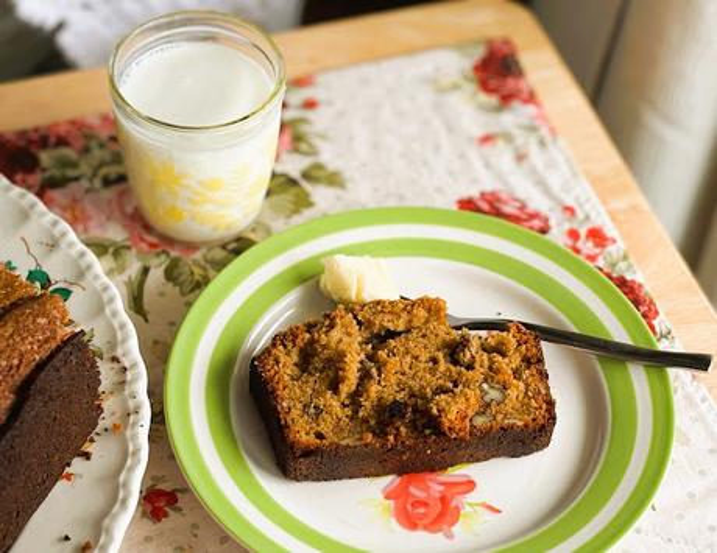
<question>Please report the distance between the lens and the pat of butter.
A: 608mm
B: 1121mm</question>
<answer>A</answer>
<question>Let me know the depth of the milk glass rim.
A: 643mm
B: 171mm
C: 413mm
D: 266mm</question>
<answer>A</answer>
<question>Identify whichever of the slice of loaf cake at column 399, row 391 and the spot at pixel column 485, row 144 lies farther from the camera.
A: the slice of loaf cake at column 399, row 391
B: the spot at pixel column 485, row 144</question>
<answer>B</answer>
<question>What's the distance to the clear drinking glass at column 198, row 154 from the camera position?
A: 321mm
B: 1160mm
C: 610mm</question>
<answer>C</answer>
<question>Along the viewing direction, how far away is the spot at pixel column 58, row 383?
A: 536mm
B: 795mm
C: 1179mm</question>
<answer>A</answer>
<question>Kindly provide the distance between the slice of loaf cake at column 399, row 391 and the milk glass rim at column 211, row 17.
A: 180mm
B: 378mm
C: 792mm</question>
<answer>A</answer>
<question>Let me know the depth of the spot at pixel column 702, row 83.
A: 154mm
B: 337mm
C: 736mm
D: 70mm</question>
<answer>C</answer>
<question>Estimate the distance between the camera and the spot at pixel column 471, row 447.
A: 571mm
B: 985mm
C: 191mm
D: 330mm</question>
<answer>A</answer>
